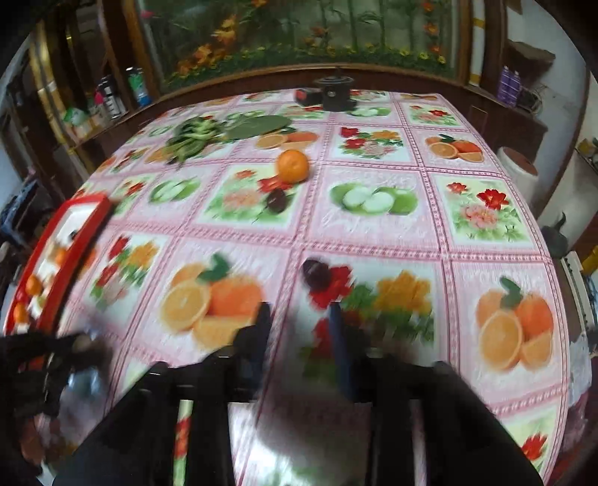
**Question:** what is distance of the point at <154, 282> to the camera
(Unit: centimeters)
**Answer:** 17.7 cm.

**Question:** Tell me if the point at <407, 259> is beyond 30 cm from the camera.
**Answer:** No.

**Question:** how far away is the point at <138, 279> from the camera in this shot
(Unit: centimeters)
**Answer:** 18.1 cm.

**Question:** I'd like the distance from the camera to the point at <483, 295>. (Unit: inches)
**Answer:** 5.0 in.

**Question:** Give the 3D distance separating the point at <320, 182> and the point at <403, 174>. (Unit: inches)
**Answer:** 3.7 in.

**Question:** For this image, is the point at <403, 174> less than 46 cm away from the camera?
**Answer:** Yes.

